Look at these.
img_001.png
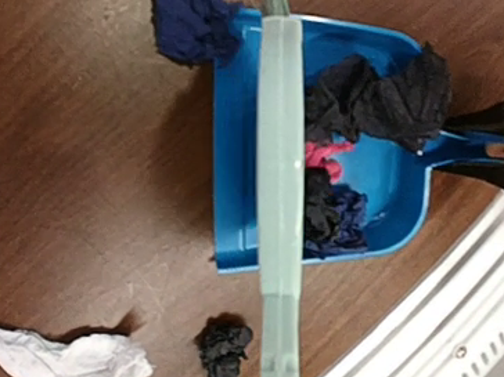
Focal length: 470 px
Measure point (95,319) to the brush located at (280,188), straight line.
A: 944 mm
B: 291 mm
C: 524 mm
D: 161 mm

D

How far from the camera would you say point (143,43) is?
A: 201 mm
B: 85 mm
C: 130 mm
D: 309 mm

A

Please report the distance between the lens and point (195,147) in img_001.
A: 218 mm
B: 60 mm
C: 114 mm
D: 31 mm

A

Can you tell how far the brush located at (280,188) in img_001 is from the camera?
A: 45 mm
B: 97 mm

B

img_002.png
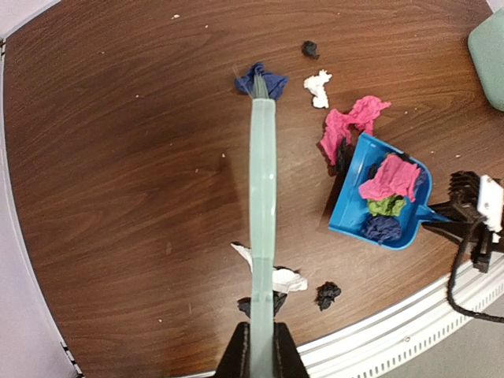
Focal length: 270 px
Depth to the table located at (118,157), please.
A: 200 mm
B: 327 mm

B

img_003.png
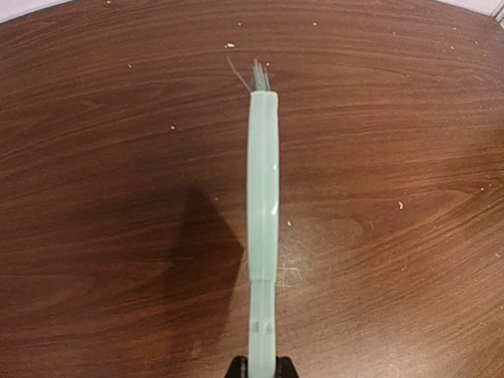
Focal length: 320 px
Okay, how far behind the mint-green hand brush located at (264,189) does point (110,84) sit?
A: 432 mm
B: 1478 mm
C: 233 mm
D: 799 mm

C

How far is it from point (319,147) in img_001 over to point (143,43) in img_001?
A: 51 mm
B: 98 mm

B

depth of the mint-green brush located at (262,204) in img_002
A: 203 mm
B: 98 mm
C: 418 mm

B

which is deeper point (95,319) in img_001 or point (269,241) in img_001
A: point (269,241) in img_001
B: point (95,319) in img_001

B

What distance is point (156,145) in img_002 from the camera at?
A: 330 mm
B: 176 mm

A

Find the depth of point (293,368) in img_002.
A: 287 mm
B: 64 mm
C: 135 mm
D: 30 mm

B

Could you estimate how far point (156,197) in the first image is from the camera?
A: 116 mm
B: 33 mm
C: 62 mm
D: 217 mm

D

